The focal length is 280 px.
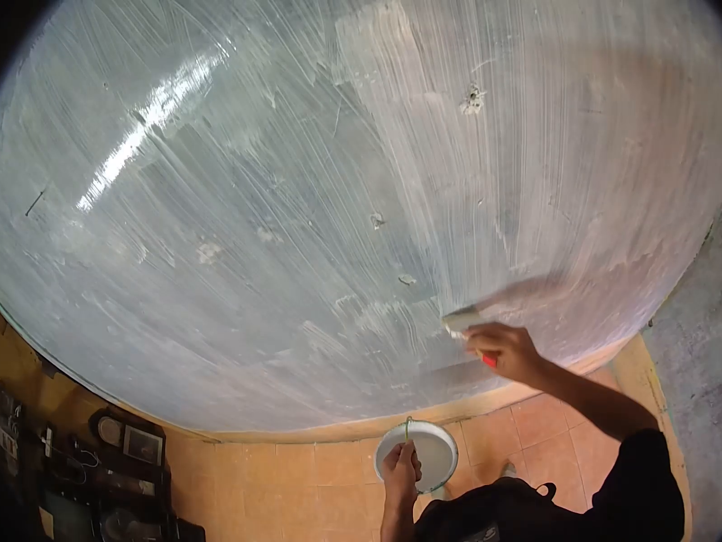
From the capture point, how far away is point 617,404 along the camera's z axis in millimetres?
261

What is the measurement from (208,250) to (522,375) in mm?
495

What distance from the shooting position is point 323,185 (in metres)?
0.304

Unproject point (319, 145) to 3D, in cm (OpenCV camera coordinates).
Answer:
(-4.5, -13.1, 26.7)

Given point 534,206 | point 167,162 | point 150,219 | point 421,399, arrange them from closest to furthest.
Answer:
point 167,162 → point 150,219 → point 534,206 → point 421,399

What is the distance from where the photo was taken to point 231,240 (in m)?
0.348

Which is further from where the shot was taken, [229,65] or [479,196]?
[479,196]

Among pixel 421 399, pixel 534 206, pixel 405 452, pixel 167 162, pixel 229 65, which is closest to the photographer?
pixel 229 65

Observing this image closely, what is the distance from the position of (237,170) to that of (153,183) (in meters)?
0.123

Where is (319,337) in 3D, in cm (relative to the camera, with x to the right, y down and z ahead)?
(-8.3, 13.1, 53.9)

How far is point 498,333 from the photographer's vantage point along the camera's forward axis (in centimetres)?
36.8

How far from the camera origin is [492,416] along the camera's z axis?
128.4 cm

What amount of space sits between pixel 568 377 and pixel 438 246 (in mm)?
285

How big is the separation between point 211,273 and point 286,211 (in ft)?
0.558

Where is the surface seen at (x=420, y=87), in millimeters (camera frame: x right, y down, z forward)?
(54, -180, 224)

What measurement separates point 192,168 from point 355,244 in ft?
0.770

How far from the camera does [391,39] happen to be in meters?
0.186

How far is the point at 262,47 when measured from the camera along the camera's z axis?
0.597 ft

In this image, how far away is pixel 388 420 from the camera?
111.5 cm

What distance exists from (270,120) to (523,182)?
313mm

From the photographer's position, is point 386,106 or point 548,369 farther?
point 548,369

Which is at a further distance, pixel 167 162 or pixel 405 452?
pixel 405 452

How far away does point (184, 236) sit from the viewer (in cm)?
33.2
